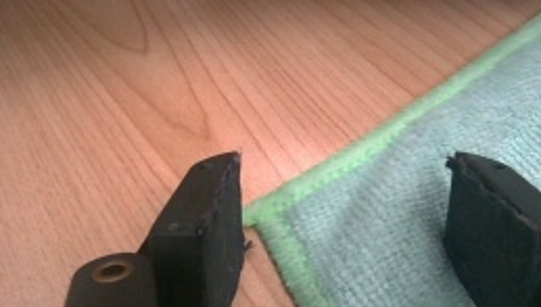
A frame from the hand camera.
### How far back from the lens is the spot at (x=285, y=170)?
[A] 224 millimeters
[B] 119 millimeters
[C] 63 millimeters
B

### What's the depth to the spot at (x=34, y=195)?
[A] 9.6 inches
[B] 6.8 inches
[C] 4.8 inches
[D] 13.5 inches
C

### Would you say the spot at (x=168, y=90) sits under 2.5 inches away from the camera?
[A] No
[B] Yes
A

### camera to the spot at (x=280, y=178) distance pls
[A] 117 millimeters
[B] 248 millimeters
A

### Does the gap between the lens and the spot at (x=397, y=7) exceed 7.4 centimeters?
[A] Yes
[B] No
A

